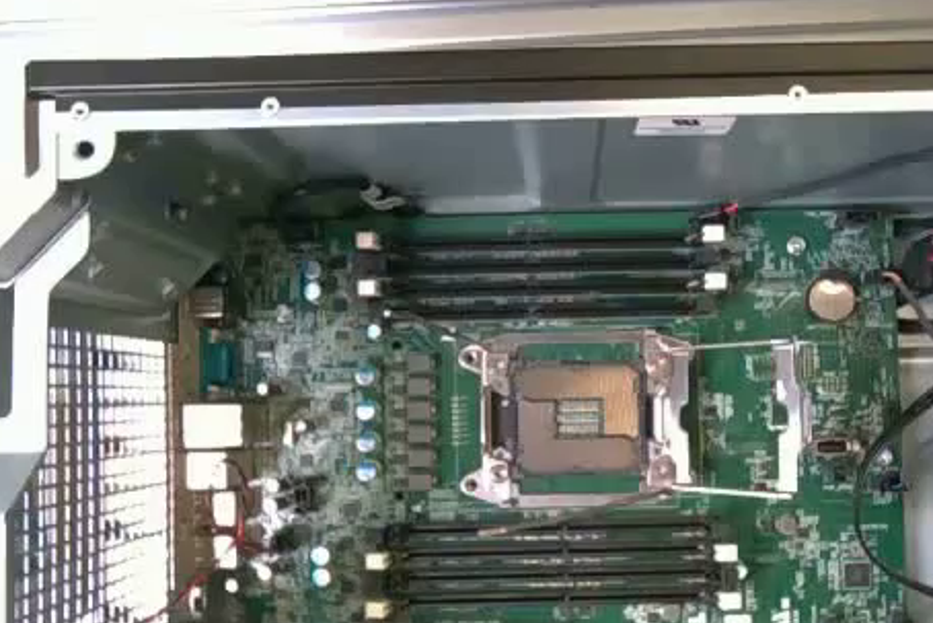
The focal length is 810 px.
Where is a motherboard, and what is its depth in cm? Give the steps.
Position in the image: (543, 441)
Endpoints: (248, 517), (856, 466)
Size in the image = sqrt((856 - 248)**2 + (517 - 466)**2) = 610 px
Real size ~ 26.8 cm
Distance from the camera = focal length * real size / size in the image = 810 * 26.8 / 610 = 35.6 cm
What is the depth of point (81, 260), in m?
0.224
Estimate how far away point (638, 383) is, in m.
0.355
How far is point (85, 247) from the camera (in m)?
0.224
